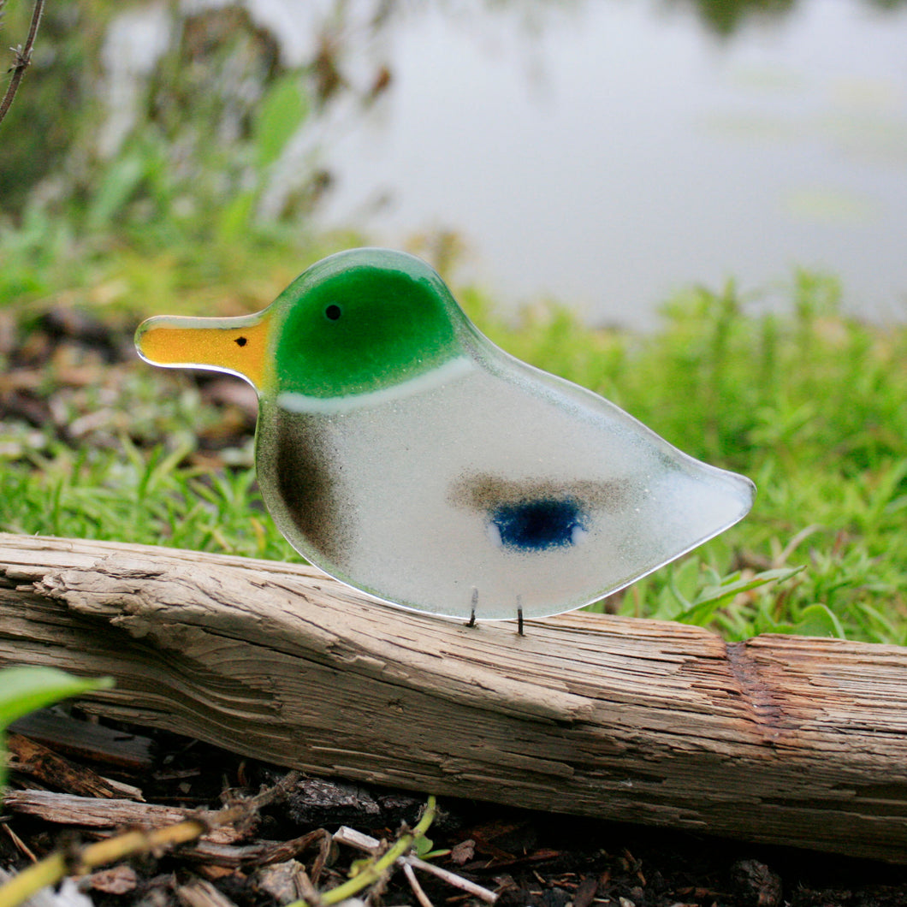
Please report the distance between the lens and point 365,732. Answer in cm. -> 39.5 centimetres
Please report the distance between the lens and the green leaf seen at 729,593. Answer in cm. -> 43.3 centimetres
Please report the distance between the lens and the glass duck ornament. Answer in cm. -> 39.8 centimetres
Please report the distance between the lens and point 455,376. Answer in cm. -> 40.1 centimetres
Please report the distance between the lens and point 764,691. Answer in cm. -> 39.9 centimetres
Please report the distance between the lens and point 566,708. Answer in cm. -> 38.4 centimetres
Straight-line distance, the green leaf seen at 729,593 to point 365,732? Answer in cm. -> 12.4 centimetres
